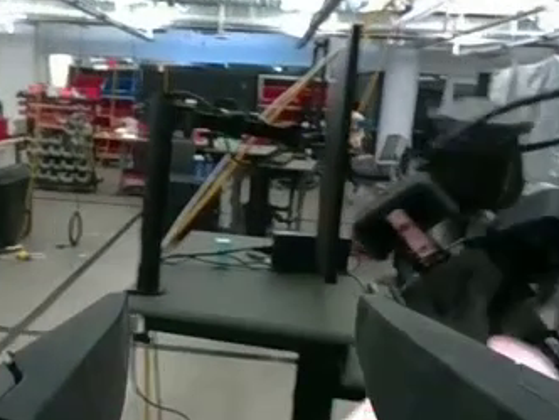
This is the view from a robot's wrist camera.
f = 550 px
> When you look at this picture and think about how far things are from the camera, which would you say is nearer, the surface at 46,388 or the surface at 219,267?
Should be the surface at 46,388.
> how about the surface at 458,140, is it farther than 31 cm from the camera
yep
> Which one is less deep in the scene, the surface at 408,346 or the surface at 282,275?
The surface at 408,346 is closer to the camera.
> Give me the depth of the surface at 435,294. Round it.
Estimated at 38 cm.
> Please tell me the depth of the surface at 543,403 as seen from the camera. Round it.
Close to 7 cm.
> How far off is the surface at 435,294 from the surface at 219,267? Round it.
Looks like 83 cm.
